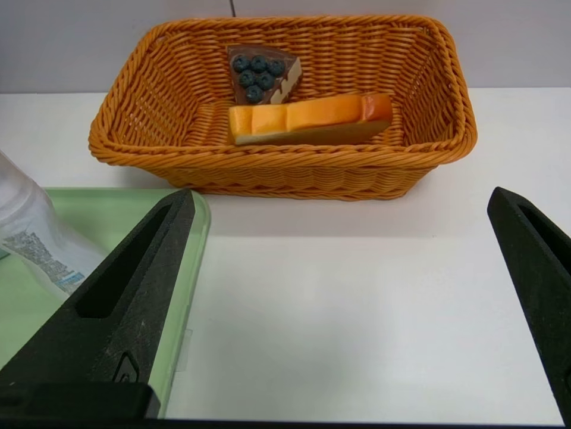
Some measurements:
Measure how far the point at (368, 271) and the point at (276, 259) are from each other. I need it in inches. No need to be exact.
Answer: 3
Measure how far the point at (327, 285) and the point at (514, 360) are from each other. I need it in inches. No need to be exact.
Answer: 6
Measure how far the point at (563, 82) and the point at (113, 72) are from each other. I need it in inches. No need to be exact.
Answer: 21
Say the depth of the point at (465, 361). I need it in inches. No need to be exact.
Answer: 10
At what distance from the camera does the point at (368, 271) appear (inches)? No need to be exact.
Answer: 12
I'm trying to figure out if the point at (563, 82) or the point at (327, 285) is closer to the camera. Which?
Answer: point at (327, 285)
